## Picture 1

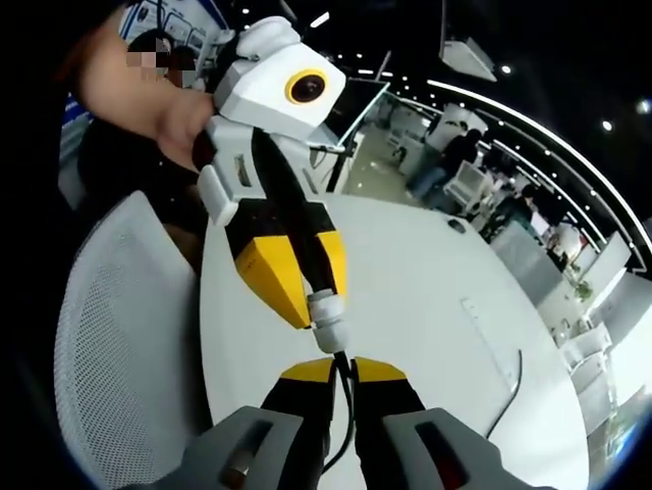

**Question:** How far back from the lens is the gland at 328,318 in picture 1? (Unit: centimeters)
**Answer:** 10.6

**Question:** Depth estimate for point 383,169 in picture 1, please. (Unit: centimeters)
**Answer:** 380.8

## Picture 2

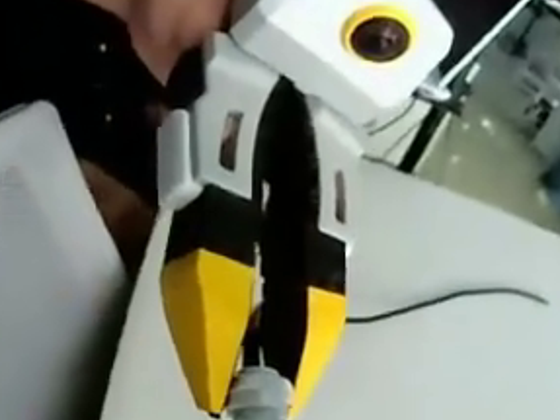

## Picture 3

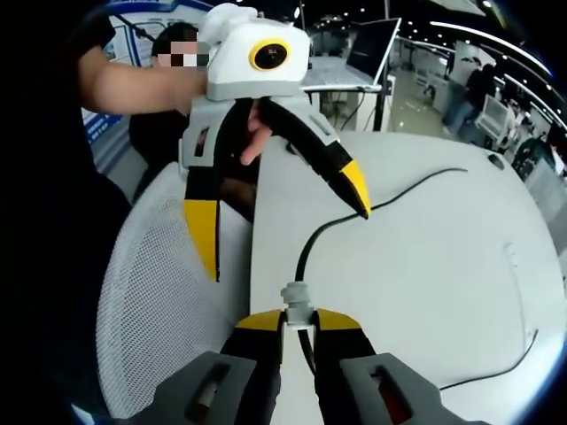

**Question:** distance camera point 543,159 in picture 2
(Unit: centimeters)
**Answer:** 327.3

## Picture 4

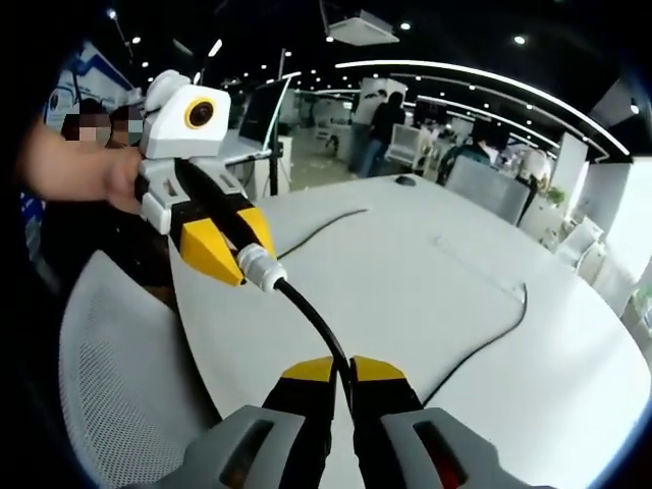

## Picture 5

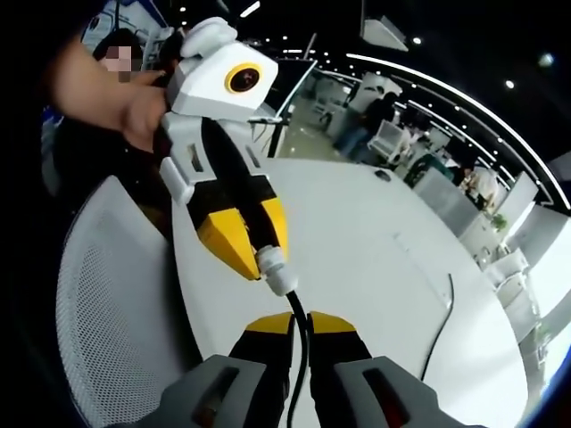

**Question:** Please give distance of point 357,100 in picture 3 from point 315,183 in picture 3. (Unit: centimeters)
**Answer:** 175.4

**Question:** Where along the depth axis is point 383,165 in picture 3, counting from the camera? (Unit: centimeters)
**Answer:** 39.7

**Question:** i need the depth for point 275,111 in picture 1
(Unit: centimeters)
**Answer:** 11.9

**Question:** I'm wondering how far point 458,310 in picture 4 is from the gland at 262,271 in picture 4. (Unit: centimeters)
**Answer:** 37.1

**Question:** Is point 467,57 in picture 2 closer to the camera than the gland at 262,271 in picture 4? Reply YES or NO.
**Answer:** NO

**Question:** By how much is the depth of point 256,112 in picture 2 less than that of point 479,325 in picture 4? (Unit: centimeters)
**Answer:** 17.2

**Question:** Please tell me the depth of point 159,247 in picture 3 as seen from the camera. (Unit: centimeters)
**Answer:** 20.3

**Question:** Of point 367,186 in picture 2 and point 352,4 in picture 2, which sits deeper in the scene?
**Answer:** point 367,186 in picture 2

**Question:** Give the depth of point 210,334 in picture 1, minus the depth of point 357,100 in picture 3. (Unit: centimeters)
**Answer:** -130.9

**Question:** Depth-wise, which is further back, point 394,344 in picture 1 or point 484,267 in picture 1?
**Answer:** point 484,267 in picture 1

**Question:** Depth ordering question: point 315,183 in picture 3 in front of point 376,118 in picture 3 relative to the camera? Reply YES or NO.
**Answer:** YES

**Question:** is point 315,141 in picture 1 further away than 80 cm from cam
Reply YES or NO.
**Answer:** NO

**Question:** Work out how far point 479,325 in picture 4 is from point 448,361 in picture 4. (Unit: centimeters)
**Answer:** 11.3

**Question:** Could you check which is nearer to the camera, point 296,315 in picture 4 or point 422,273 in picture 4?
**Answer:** point 296,315 in picture 4

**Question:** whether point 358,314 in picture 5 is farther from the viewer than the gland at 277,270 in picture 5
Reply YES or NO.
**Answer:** YES

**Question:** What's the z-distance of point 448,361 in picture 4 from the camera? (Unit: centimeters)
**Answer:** 26.3

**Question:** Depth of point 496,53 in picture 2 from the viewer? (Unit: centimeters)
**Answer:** 437.5

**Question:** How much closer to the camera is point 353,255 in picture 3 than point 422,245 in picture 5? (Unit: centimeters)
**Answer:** 29.1

